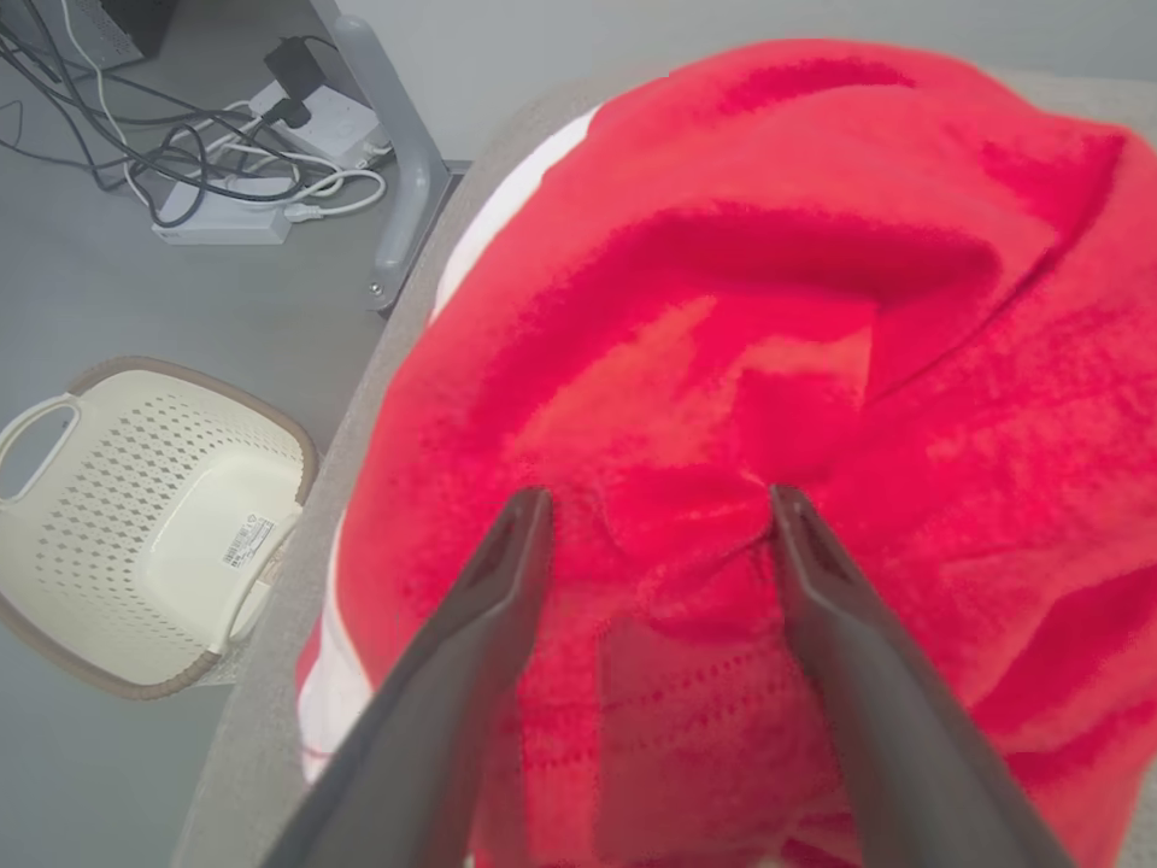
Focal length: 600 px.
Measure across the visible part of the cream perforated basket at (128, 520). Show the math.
Physical span ≈ 24.4 cm
Endpoints: (67, 669), (190, 371)
Span in the image = √((190 - 67)² + (669 - 371)²) = 322 px
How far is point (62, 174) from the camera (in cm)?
88.6
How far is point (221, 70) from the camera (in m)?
0.929
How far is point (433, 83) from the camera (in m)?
0.556
